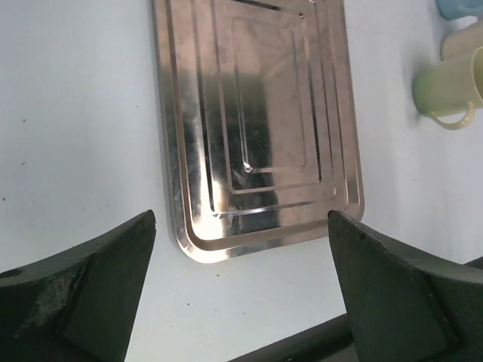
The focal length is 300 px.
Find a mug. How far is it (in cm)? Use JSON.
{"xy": [447, 88], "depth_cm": 43.7}
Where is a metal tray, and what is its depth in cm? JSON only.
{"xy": [259, 118], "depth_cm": 34.1}
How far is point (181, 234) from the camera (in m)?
0.281
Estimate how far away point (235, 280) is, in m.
0.313
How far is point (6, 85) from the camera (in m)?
0.230
